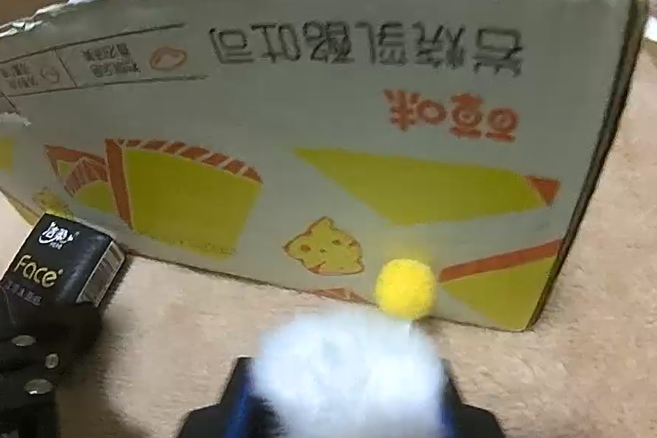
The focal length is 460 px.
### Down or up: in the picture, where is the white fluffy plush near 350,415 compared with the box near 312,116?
down

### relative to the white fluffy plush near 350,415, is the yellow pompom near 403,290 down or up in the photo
up

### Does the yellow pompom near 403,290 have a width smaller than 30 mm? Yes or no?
Yes

